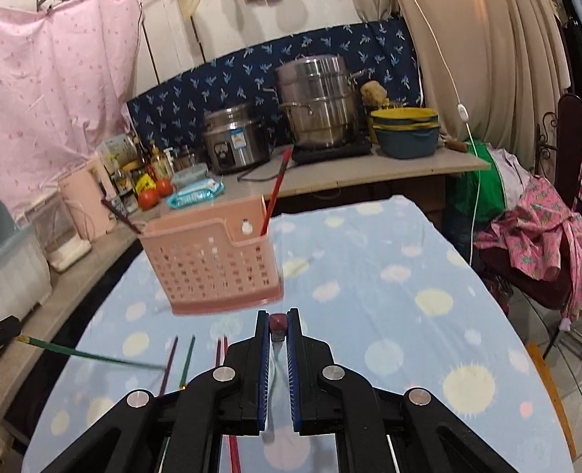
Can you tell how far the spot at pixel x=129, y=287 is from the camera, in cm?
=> 51.5 cm
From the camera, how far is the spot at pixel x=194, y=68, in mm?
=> 1099 mm
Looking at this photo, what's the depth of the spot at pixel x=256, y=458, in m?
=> 0.204 m
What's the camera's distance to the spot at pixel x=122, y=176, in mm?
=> 1027 mm
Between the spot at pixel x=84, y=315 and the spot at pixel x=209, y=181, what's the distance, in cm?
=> 58.6 cm
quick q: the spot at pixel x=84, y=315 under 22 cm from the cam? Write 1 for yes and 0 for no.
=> 0
